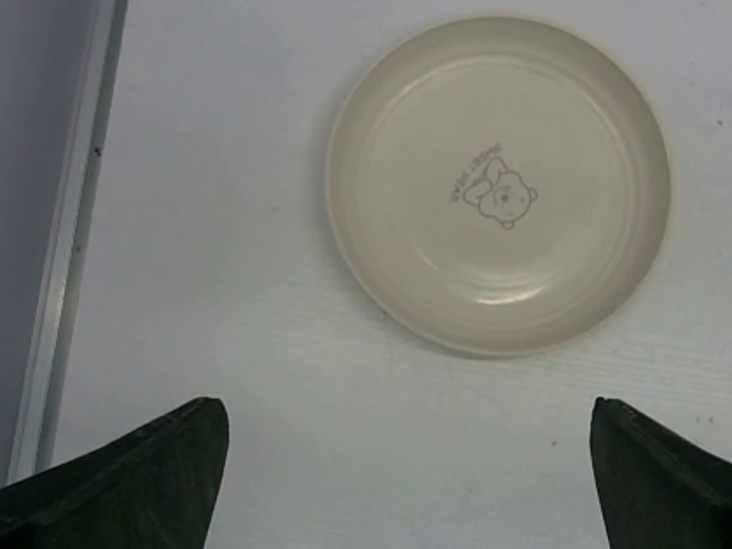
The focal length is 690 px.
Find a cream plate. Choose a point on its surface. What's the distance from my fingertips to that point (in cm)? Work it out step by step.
Where the fingertips would meet: at (405, 413), depth: about 14.9 cm
Cream plate: at (498, 179), depth: about 40.3 cm
Ahead = object depth - fingertip depth = 40.3 - 14.9 = 25.4 cm
Right of the fingertips: about 4.5 cm
Down from the fingertips: about -11.0 cm
Straight-line distance = sqrt(ahead^2 + right^2 + down^2) = sqrt(25.4^2 + 4.5^2 + (-11.0)^2) = 28.0 cm
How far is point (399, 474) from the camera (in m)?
0.39
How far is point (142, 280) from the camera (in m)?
0.39
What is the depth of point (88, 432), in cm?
38.5
